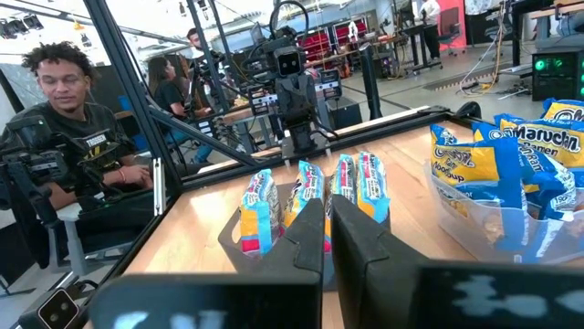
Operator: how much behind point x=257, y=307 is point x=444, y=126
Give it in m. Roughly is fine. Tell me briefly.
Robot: The depth of point x=444, y=126 exceeds that of point x=257, y=307 by 0.68 metres.
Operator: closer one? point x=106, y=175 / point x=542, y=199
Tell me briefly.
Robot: Between point x=106, y=175 and point x=542, y=199, the one more in the foreground is point x=542, y=199.
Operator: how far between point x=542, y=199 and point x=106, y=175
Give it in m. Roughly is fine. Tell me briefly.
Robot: Point x=106, y=175 lies at a distance from point x=542, y=199 of about 0.96 metres.
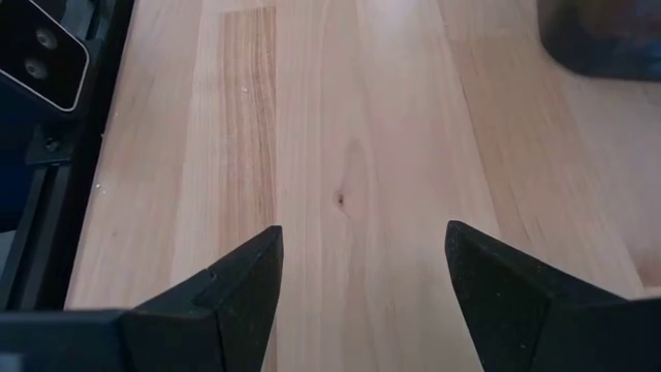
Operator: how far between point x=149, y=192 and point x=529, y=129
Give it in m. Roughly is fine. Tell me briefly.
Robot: Point x=529, y=129 lies at a distance from point x=149, y=192 of about 0.18 metres.
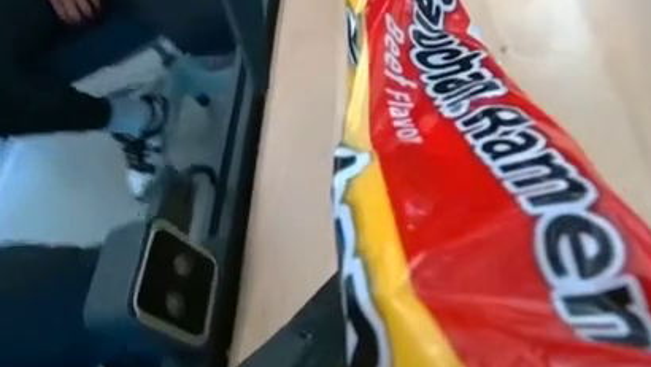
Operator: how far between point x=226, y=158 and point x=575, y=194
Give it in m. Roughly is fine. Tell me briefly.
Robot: Point x=575, y=194 lies at a distance from point x=226, y=158 of about 0.25 metres.
